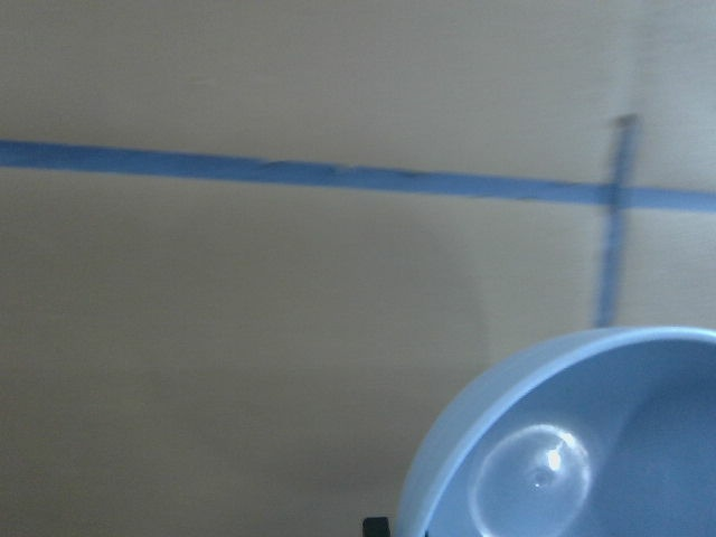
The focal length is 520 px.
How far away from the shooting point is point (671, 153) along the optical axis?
29.4cm

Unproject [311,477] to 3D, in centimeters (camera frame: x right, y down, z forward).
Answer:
(-2.2, 9.8, 24.8)

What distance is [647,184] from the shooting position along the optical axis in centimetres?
29.0

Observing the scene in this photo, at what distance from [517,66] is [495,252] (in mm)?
95

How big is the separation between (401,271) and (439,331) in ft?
0.12

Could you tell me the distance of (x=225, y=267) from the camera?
9.10 inches

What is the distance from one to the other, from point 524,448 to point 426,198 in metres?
0.12

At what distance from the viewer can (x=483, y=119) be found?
0.26 m

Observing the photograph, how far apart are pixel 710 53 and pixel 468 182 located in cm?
17.3

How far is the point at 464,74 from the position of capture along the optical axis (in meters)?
0.26

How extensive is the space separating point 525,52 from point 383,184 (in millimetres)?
102

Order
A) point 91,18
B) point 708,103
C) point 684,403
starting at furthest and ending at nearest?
point 708,103
point 91,18
point 684,403

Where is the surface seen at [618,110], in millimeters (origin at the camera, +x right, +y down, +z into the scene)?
(141, -88, 282)

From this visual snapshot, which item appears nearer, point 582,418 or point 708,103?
point 582,418

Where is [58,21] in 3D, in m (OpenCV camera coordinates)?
(-0.121, -0.101, 0.208)

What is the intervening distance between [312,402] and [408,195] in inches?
4.30

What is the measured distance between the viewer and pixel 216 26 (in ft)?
0.74

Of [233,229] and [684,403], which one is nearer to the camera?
[684,403]

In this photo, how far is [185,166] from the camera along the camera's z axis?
0.735 feet

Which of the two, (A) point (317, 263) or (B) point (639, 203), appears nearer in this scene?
(A) point (317, 263)

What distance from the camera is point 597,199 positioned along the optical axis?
282mm

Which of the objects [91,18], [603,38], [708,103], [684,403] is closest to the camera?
[684,403]

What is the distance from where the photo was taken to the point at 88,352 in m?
0.22
